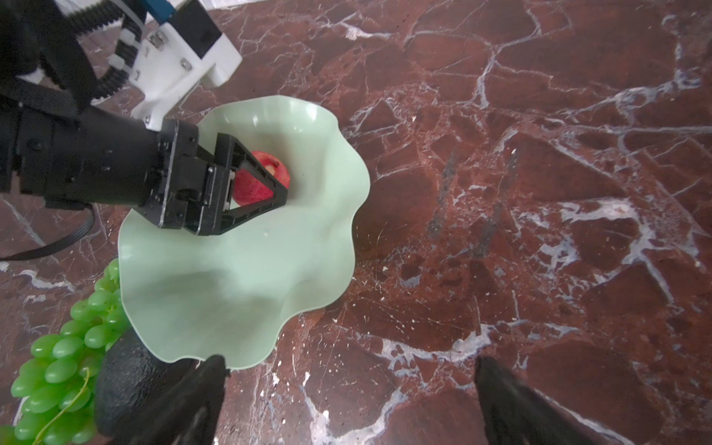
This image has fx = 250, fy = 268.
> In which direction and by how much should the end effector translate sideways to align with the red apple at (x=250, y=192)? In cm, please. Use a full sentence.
The left/right gap between the gripper fingers and the red apple at (x=250, y=192) measures 8.6 centimeters left.
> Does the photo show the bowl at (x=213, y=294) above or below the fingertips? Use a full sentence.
The bowl at (x=213, y=294) appears above the fingertips in the photo.
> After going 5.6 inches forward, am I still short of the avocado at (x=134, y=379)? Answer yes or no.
no
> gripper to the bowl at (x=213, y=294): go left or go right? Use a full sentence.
In the photo, the bowl at (x=213, y=294) is found to the left of the gripper.
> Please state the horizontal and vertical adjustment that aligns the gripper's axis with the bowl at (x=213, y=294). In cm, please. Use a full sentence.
The in-plane displacement from the gripper axis to the bowl at (x=213, y=294) amounts to 12.5 centimeters left and 7.7 centimeters down.
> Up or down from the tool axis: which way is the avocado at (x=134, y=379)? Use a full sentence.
In the gripper's frame, pointing straight at the avocado at (x=134, y=379) requires the gripper to move down.
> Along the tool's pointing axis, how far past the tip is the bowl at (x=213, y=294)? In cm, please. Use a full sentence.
The gripper's remaining advance to be level with the bowl at (x=213, y=294) is 12.6 centimeters.
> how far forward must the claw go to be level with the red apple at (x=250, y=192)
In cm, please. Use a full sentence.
In the gripper's forward direction, the gap from the tips to the red apple at (x=250, y=192) measures 15.9 centimeters.
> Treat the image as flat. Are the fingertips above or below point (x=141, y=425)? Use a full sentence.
The fingertips appear above point (x=141, y=425) in the image.
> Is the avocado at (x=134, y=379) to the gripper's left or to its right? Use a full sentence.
In this image, the avocado at (x=134, y=379) sits on the gripper's left.
